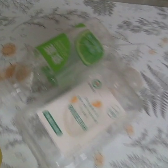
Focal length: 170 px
**Question:** Need the left-right offset of the white label near <80, 114> wrt the fingertips. [cm] Just the number. Positive means left.
**Answer:** +0.6

**Question:** Need the left-right offset of the green label near <65, 51> wrt the fingertips. [cm] Just the number. Count left as positive.
**Answer:** +2.5

**Question:** wrist cam: the green label near <65, 51> above or below the jaws' center line, how far
[cm] Just the number. Count down as positive.
**Answer:** -1.7

